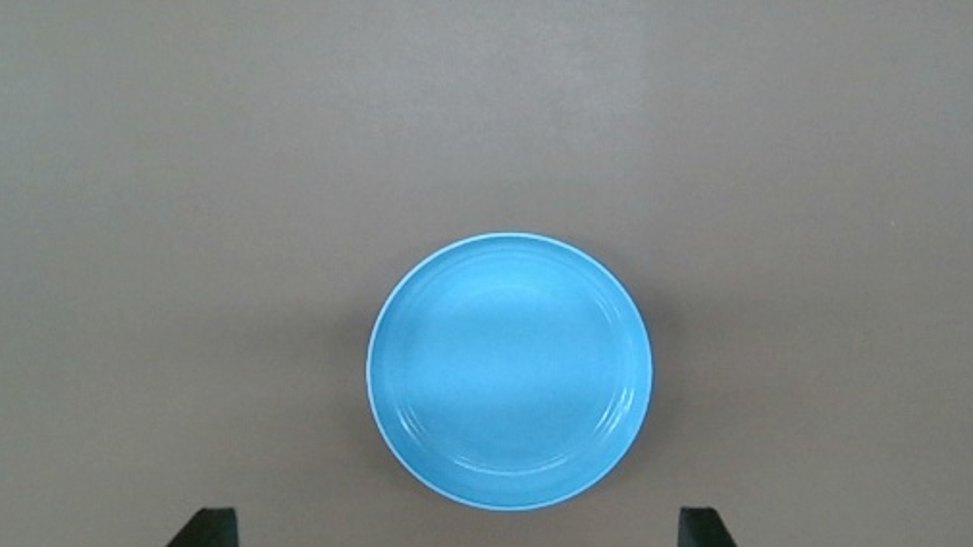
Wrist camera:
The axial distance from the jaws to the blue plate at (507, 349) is 37 centimetres.
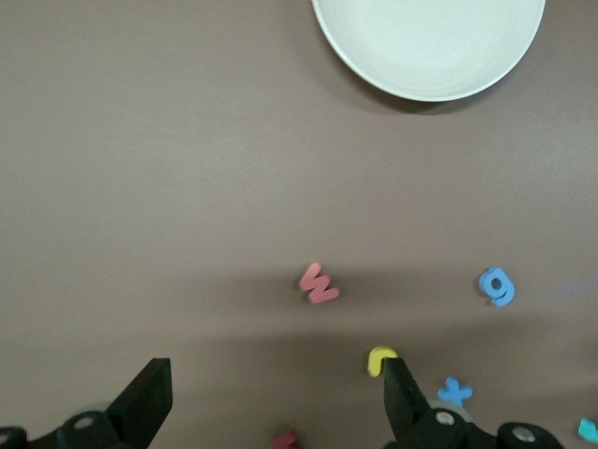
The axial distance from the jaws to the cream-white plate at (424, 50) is 17 centimetres.
